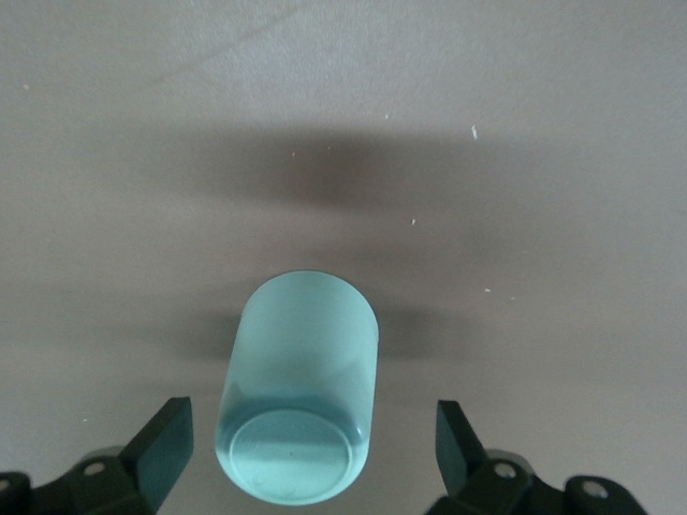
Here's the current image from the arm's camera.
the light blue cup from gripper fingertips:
1 in
